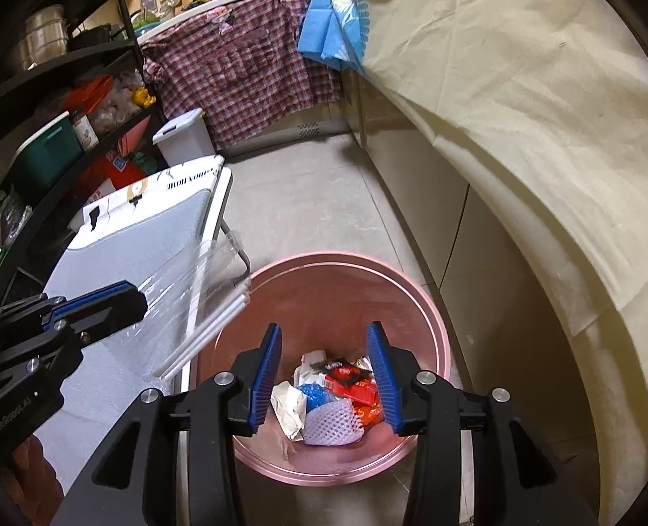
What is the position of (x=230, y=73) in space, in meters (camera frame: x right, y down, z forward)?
(-0.390, -0.800, 0.817)

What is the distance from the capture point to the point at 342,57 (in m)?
0.47

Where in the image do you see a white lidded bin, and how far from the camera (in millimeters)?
(185, 137), 818 millimeters

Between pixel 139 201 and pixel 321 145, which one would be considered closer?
pixel 139 201

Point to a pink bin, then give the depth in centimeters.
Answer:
(425,312), 24.6 centimeters

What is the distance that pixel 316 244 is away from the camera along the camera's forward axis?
28.12 inches

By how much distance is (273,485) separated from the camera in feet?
1.12

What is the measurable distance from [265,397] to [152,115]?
1268 mm

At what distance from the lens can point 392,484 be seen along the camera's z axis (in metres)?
0.32

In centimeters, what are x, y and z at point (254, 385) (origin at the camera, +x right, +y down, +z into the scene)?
(-2.3, 4.0, 7.6)

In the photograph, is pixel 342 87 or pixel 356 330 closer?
pixel 356 330

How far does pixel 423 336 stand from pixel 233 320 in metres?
0.21

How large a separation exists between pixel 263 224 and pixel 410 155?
52.4cm

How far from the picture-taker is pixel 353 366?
42.6cm

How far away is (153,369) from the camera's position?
0.613 ft

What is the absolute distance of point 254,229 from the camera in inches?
31.80

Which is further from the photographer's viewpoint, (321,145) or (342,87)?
(321,145)

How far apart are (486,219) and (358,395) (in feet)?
0.97

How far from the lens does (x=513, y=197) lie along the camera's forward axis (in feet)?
0.37
